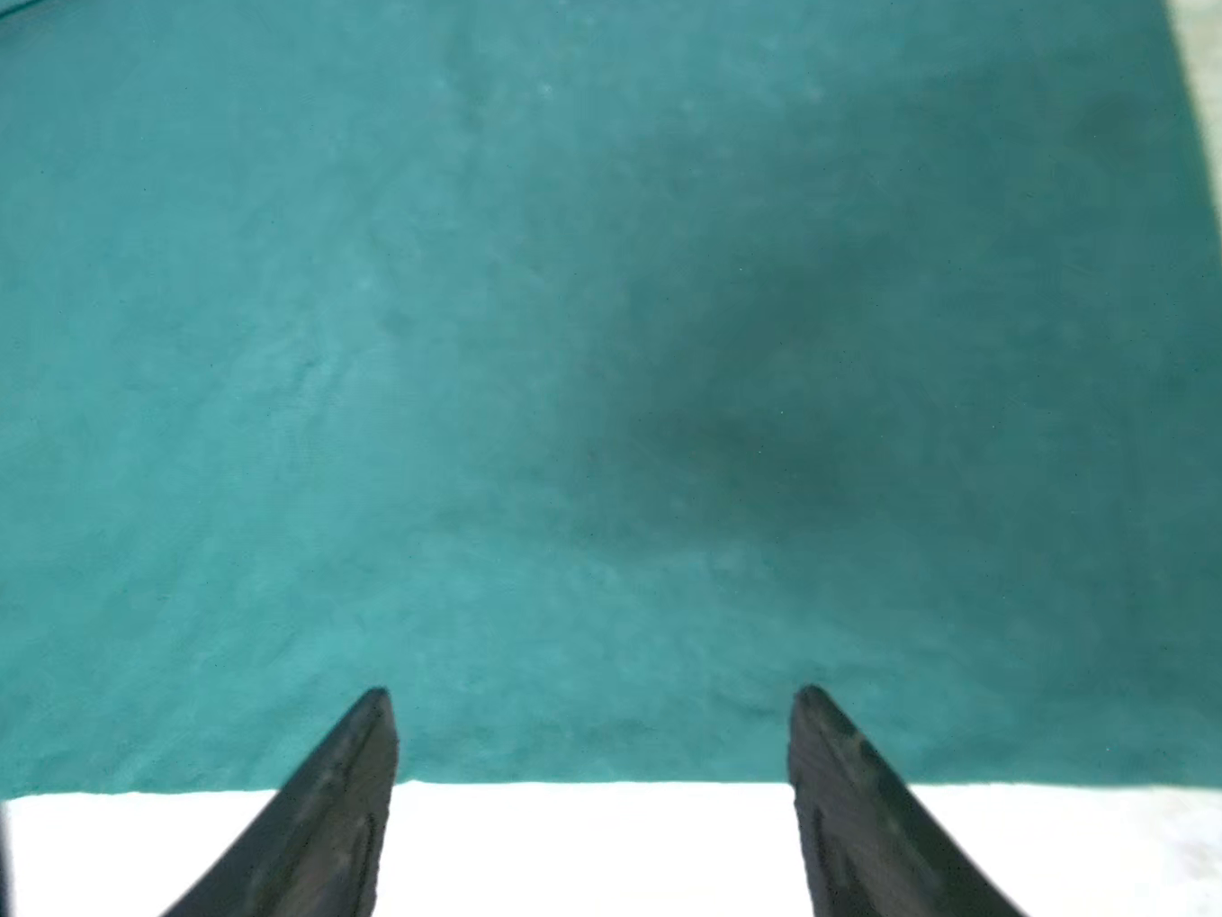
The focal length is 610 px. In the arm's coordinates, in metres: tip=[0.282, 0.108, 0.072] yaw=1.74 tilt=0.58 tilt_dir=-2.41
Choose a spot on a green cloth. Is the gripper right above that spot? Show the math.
Green cloth: at (557, 301)
Where the gripper would land: (664, 616)
Offset right in the image ≈ -0.027 m
Offset up in the image ≈ 0.075 m
Image right, in the arm's axes = (cos(yaw), sin(yaw)) = (cos(1.74), sin(1.74)) = (-0.168, 0.986)
Image up, in the arm's axes = (-sin(yaw), cos(yaw)) = (-0.986, -0.168)
Move = offset right × image right + offset up × image up = -0.027 × (-0.168, 0.986) + 0.075 × (-0.986, -0.168) = (-0.069, -0.039) m
New position = tip + move = (0.282, 0.108) + (-0.069, -0.039) = (0.213, 0.069) m
Distance to move = √((-0.069)² + (-0.039)²) = 0.079 m
Lined up (within 0.02 m)? 0.079 ≥ 0.02, so no
